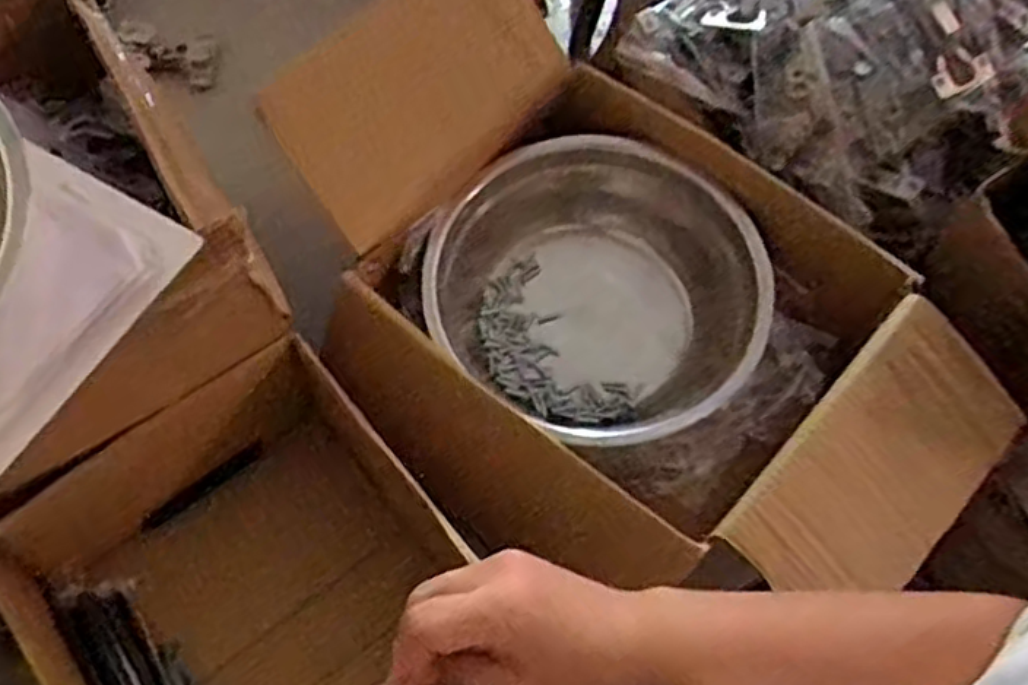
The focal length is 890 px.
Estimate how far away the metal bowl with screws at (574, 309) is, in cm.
71.6
